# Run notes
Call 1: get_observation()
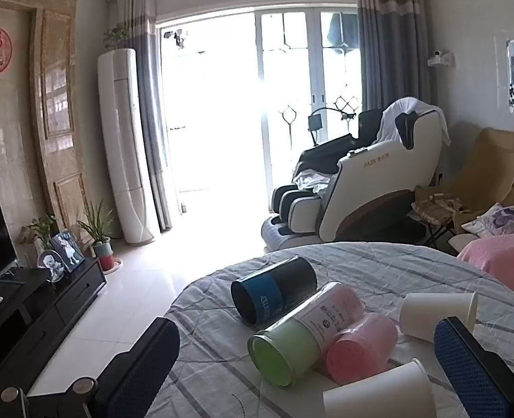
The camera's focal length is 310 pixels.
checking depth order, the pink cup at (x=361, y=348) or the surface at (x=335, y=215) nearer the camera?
The pink cup at (x=361, y=348)

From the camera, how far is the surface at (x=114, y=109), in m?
2.33 m

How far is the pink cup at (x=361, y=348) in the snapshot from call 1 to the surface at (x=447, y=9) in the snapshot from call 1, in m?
2.84 m

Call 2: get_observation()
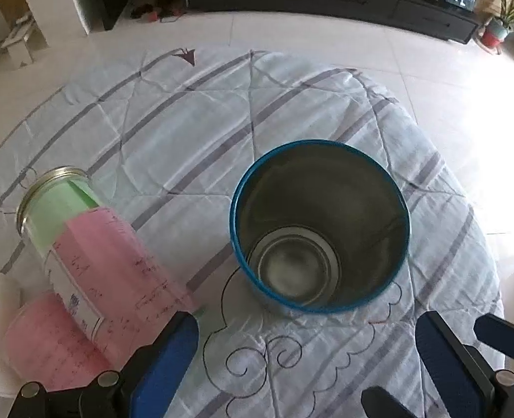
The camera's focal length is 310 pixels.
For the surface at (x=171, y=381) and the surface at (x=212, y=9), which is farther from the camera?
The surface at (x=212, y=9)

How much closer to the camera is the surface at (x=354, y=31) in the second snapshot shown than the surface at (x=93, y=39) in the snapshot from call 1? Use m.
0.95 m

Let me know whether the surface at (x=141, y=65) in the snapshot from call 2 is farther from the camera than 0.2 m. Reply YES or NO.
YES

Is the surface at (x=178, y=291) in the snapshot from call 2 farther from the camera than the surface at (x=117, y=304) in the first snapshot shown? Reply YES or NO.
NO

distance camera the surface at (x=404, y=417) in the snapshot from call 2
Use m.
0.08 m

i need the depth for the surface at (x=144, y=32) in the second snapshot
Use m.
1.28 m

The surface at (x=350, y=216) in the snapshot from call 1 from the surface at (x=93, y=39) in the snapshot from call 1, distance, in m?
2.73 m

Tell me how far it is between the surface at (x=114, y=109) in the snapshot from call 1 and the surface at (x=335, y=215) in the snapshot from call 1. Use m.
1.99 m

